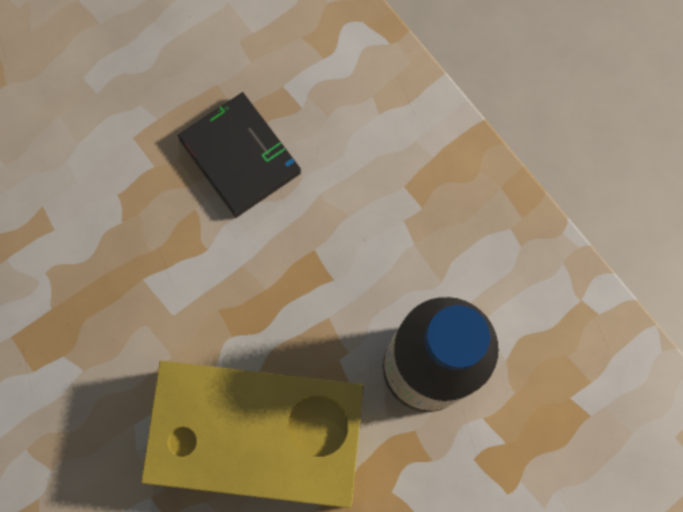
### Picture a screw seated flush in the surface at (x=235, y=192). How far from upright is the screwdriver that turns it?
0 deg.

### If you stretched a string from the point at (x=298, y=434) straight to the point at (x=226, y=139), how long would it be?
7 in.

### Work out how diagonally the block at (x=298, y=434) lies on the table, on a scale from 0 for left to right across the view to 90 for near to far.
6 deg.

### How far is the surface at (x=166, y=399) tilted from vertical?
90 deg.

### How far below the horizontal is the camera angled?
77 deg.

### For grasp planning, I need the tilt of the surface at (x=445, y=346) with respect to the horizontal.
0 deg.

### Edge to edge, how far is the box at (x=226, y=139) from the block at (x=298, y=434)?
4 in.

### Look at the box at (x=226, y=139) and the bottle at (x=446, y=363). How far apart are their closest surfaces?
5 in.

